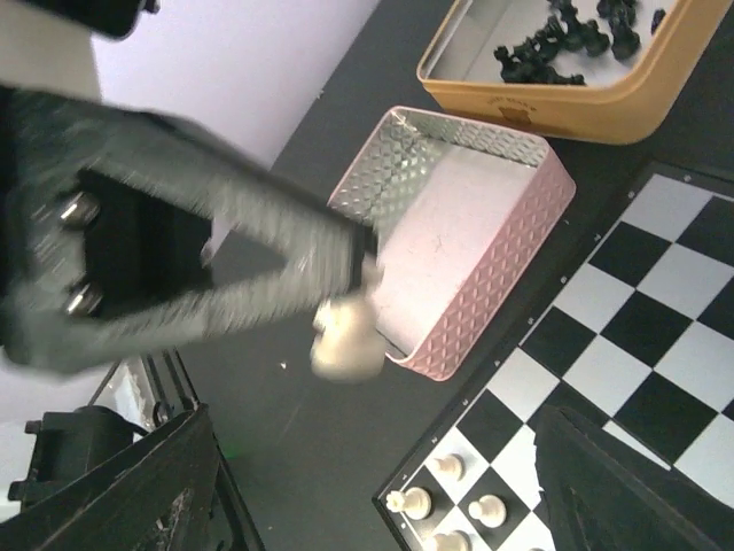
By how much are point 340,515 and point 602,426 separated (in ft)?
0.642

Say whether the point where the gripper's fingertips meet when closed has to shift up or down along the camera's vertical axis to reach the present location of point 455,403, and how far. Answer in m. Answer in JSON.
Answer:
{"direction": "down", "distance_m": 0.048}

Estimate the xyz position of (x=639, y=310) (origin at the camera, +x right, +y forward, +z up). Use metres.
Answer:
(0.148, 0.237, -0.018)

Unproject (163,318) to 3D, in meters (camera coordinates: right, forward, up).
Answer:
(-0.047, 0.105, -0.010)

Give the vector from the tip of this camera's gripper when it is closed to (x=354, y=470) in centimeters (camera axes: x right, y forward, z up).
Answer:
(-0.8, 23.6, -11.0)

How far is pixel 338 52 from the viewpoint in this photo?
64.5cm

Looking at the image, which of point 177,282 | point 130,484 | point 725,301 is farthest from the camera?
point 725,301

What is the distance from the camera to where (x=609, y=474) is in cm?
6.5

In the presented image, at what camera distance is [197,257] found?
13.6cm

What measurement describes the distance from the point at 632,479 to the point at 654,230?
231 millimetres

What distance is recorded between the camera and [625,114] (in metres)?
0.270

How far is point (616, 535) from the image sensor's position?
65 mm

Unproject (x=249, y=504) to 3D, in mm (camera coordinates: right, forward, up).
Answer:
(-99, 389, -199)

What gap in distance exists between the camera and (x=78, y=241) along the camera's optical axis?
0.347 ft

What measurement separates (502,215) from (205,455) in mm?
290

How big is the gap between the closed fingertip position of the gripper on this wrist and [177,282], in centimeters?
7.4

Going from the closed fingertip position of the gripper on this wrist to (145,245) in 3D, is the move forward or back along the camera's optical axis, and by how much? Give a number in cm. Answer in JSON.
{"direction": "forward", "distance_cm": 2.6}

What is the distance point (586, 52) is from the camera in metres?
0.333

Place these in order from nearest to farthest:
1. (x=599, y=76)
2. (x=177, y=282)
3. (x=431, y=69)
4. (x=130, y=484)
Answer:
(x=130, y=484) → (x=177, y=282) → (x=599, y=76) → (x=431, y=69)

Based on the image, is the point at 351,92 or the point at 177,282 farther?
the point at 351,92

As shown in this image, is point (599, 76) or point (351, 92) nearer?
point (599, 76)

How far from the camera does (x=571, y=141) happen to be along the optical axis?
0.321 m

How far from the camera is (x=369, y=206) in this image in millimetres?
425

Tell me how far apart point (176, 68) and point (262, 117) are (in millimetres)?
127

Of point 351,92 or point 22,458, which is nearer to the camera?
point 22,458

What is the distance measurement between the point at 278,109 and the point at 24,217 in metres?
0.596

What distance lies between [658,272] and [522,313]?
0.078 m
